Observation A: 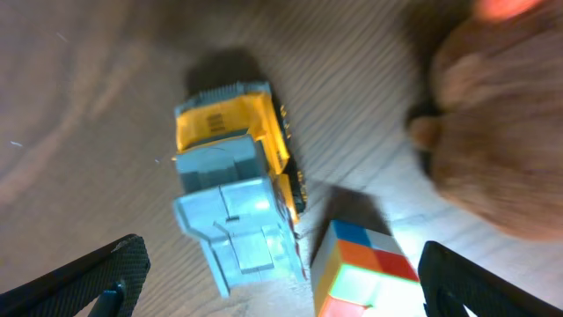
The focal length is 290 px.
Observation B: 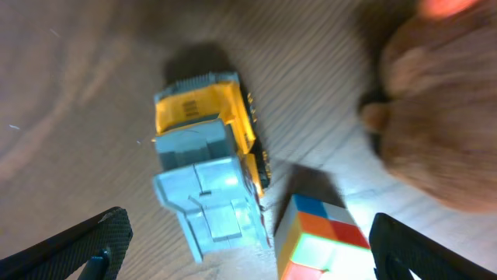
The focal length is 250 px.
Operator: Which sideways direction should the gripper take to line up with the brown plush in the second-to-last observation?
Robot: right
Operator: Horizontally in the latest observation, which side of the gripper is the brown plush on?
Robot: right
